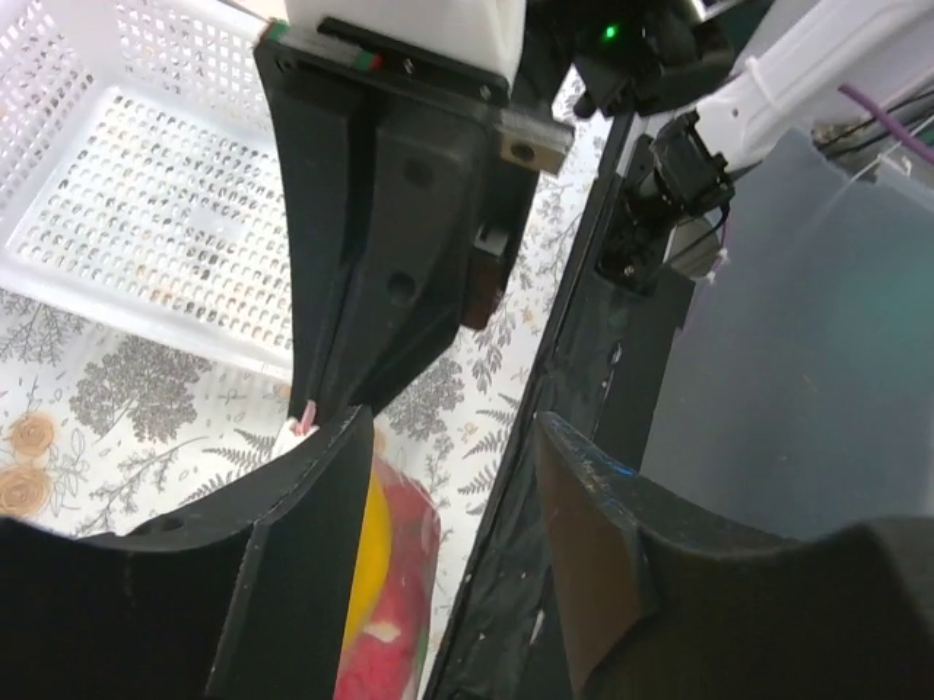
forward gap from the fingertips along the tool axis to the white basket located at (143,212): 13 in
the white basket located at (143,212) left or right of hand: Left
